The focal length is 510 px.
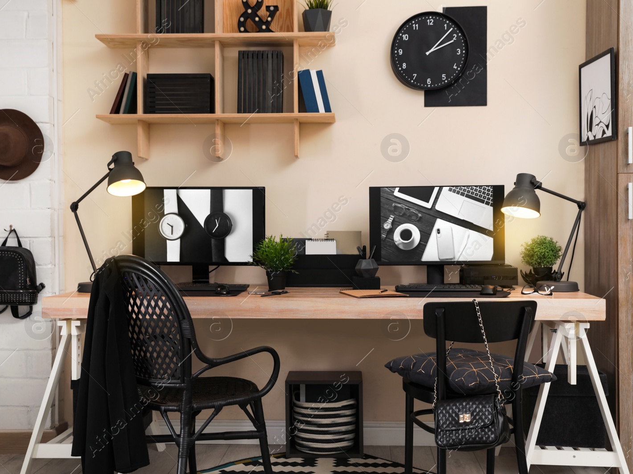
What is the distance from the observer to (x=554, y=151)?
255 cm

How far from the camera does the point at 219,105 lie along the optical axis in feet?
8.07

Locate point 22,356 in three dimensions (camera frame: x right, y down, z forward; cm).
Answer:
(-146, 59, 248)

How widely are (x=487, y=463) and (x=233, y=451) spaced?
1211mm

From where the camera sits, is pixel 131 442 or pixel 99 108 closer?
pixel 131 442

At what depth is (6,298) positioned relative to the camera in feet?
7.76

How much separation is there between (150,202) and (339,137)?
0.99 metres

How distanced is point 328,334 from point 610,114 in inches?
65.0

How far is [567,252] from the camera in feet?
8.32

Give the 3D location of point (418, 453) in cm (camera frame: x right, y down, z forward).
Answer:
(49, 105, 246)

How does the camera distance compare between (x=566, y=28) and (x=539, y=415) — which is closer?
(x=539, y=415)

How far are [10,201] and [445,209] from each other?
6.95 feet

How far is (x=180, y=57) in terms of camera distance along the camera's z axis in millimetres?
2598

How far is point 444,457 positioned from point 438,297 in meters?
0.68

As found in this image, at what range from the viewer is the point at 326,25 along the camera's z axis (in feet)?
8.08

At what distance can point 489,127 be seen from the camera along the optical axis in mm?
2561

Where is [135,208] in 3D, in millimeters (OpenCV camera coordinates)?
(-877, -138, 2434)

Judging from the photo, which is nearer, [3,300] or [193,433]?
[193,433]

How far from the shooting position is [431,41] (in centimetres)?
254

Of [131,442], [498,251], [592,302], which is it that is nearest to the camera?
[131,442]

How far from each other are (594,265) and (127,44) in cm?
253

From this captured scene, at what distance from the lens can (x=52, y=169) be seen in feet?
8.21

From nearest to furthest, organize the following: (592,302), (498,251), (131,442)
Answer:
(131,442) → (592,302) → (498,251)
